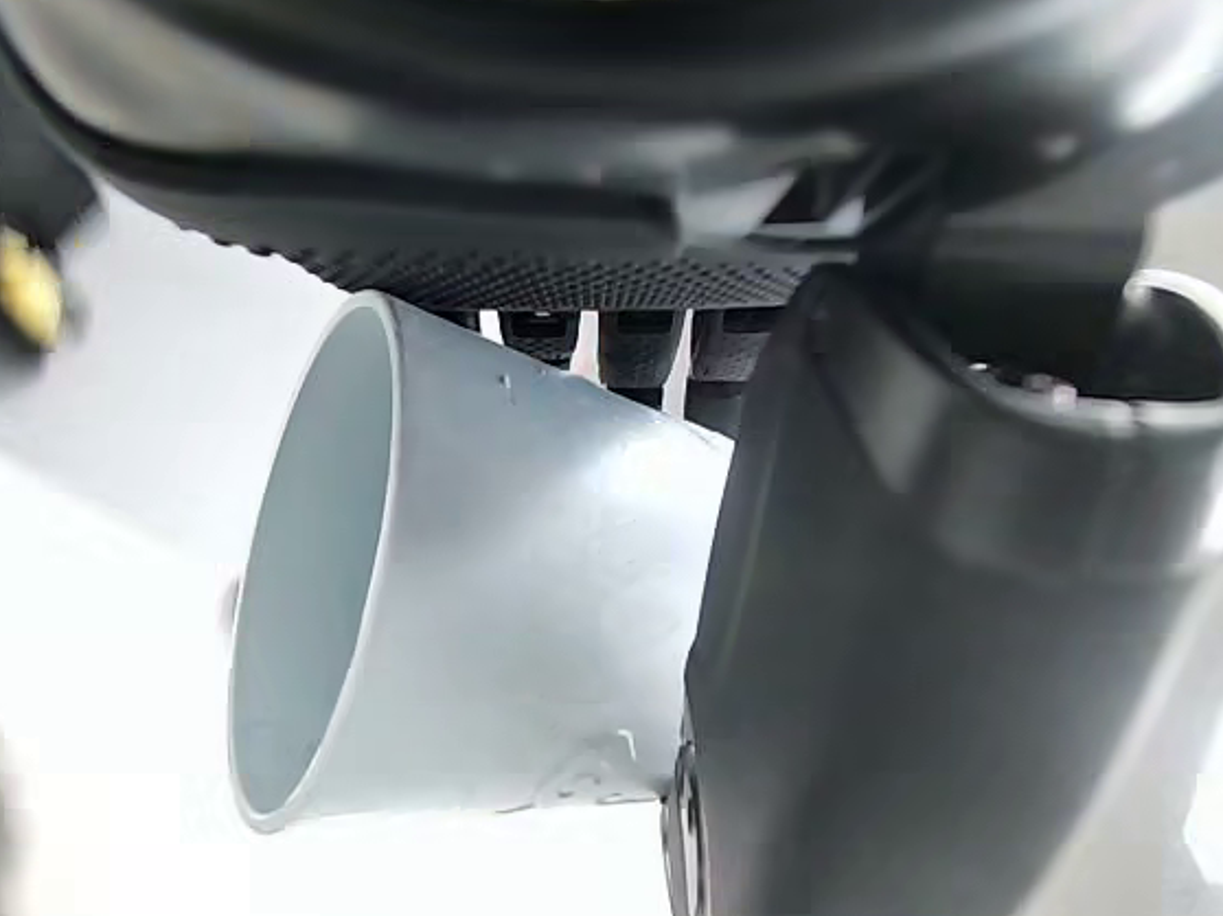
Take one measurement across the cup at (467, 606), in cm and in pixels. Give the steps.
Actual size ≈ 6.0 cm
Edge pixels: (429, 807), (516, 353)
Apparent size = √((516 - 429)² + (807 - 353)²) = 462 px
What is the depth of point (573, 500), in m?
0.084
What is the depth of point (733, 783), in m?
0.069
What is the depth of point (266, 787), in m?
0.103
